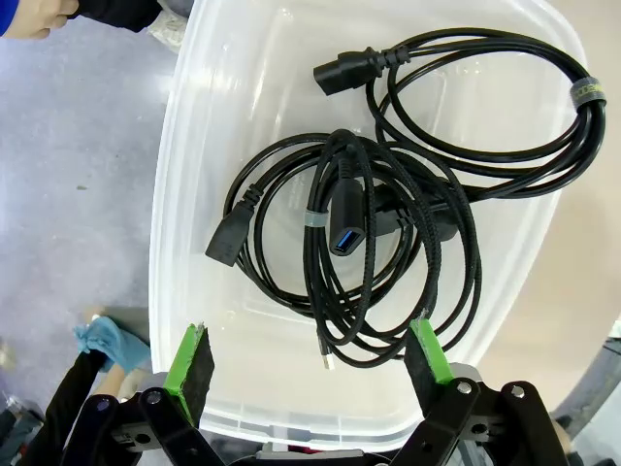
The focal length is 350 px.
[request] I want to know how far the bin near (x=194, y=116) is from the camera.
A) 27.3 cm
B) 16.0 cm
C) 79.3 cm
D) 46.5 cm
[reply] B)
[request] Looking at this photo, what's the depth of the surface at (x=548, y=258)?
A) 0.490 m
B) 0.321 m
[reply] B)
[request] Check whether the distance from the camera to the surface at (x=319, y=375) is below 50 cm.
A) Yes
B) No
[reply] A)
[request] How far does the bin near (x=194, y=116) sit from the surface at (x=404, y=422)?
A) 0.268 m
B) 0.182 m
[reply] A)
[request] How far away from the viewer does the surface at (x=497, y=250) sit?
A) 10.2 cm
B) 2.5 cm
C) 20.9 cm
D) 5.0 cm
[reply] C)
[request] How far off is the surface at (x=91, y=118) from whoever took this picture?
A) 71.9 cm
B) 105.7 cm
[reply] B)
